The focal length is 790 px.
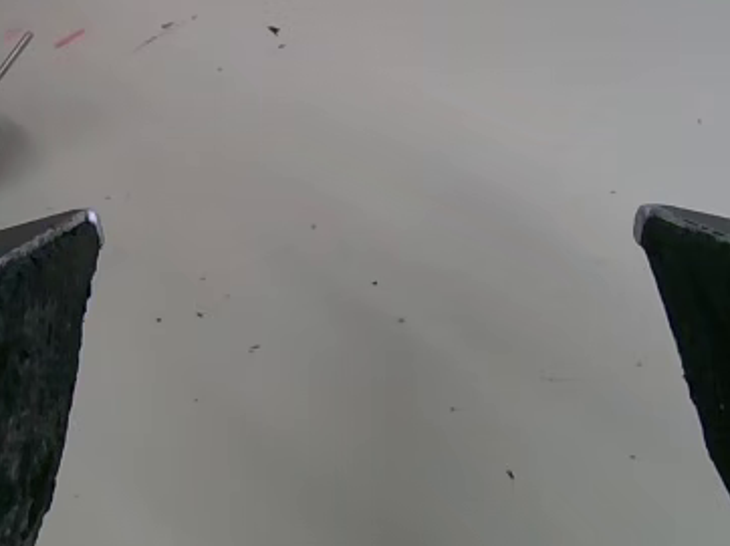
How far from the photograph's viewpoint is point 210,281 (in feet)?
0.637

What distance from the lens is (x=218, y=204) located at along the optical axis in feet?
0.684

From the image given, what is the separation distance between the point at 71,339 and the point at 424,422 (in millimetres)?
91

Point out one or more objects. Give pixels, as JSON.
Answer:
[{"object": "needle", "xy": [3, 71]}]

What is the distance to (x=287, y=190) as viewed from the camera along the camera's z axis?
0.212 meters

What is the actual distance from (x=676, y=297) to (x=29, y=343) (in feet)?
0.238

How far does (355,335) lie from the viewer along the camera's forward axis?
0.184 meters

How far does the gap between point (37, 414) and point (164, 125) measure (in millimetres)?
158

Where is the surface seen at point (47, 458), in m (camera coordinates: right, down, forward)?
(-0.033, 0.019, 0.081)

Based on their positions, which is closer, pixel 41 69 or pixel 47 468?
pixel 47 468

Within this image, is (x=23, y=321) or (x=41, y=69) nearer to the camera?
(x=23, y=321)

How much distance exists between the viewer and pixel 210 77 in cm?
23.6

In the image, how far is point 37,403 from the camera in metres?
0.078

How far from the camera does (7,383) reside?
7.1 cm

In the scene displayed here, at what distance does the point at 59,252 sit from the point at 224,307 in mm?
104

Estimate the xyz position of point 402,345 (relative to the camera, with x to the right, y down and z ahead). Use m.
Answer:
(0.008, 0.016, 0.181)

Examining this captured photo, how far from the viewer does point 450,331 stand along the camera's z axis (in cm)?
18.2
